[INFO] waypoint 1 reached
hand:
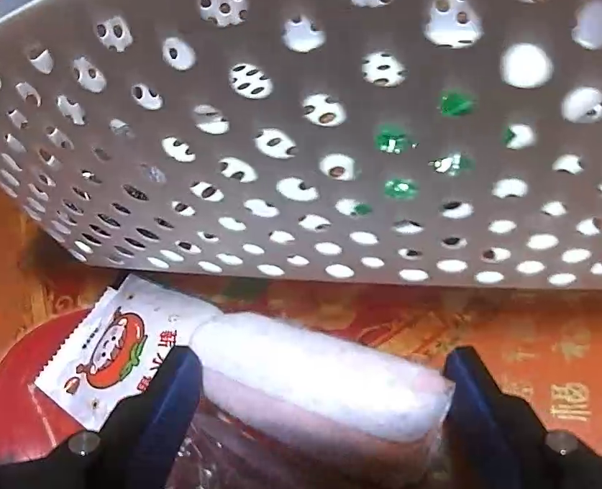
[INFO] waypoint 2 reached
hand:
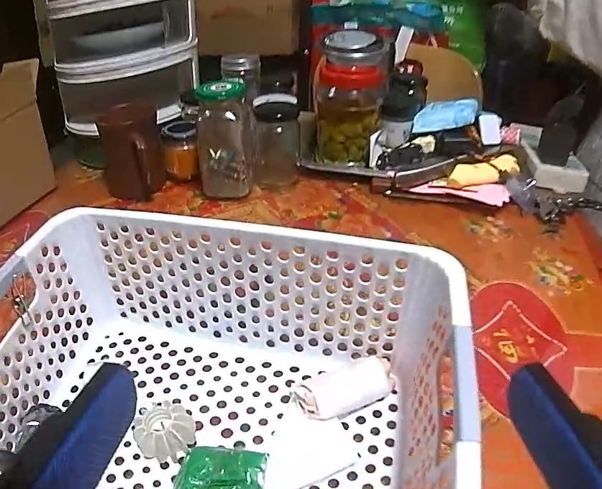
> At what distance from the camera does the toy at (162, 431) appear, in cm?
~31.1 cm
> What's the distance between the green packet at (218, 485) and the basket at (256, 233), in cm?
~18.2 cm
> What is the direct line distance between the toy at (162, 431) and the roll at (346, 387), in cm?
~14.6 cm
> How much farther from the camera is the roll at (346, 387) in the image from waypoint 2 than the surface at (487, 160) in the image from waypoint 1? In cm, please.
23.6 cm
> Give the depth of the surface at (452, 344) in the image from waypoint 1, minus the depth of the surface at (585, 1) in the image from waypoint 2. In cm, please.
-44.6 cm
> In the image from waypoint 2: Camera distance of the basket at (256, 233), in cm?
~32.6 cm
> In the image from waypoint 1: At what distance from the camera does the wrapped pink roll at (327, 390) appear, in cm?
~11.4 cm
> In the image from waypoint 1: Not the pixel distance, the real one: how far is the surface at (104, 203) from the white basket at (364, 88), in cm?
~9.5 cm
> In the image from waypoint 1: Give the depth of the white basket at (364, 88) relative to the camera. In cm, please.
~7.4 cm
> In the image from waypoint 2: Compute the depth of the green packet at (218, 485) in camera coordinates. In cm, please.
~26.2 cm
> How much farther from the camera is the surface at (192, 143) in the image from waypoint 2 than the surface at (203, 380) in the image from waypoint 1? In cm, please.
48.7 cm
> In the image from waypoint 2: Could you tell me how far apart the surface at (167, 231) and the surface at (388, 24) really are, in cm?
~91.3 cm
